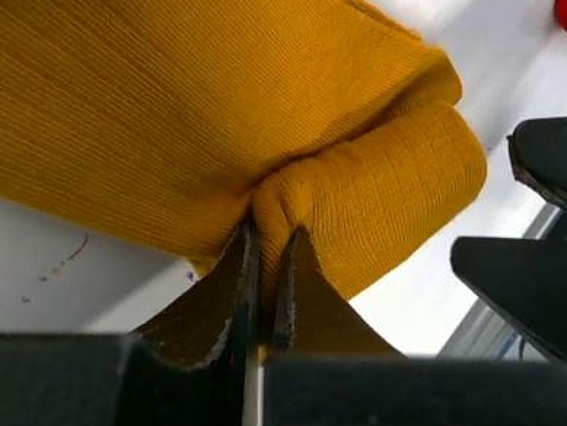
The spot at pixel (283,212) or the spot at pixel (483,104): which one is farther away from the camera? Answer: the spot at pixel (483,104)
Compare the depth of the spot at pixel (308,25) and the spot at pixel (471,15). Which is farther? Answer: the spot at pixel (471,15)
Measure the straight-line distance from the spot at pixel (178,133) to the spot at pixel (283,212). Answer: ~33 mm
How much is the distance from the spot at pixel (487,326) to the spot at pixel (242,254)? Answer: ~251 mm
Please give distance of the spot at pixel (308,25) from the spot at pixel (483,104). Answer: ~115 mm
